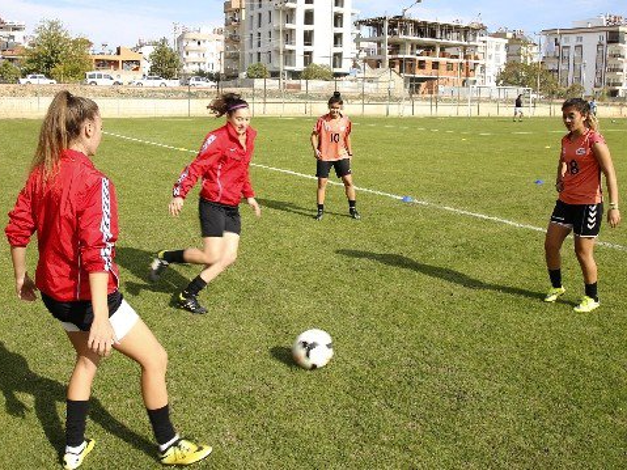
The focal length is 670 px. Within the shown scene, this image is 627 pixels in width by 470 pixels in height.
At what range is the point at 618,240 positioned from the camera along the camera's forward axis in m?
9.91

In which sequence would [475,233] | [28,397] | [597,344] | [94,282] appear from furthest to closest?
[475,233]
[597,344]
[28,397]
[94,282]

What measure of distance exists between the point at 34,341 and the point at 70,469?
7.07 feet

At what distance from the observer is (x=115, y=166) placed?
16989mm

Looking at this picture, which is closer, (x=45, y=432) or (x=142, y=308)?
(x=45, y=432)

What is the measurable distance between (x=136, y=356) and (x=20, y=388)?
1704 millimetres

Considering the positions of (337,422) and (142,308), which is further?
(142,308)

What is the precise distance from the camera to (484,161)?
20211 mm

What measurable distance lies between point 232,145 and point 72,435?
3391 millimetres

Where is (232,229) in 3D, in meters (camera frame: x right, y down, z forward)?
(-0.81, -0.05, 6.58)

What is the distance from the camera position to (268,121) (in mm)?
42405

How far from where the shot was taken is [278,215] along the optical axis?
11367 millimetres

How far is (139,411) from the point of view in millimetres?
4392

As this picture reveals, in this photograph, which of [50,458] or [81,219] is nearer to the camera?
[81,219]

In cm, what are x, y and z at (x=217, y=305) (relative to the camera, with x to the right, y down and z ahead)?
(-95, 71, 661)

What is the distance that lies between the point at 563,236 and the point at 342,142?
5.13m

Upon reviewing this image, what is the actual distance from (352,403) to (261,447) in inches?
33.6

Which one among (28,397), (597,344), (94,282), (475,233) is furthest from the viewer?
(475,233)

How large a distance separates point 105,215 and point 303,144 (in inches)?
861

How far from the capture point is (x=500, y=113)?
63686 millimetres

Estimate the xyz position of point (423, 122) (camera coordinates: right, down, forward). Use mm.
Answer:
(7340, -7550, 45313)

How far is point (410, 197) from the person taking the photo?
13.2 metres

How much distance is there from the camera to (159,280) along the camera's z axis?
7427mm
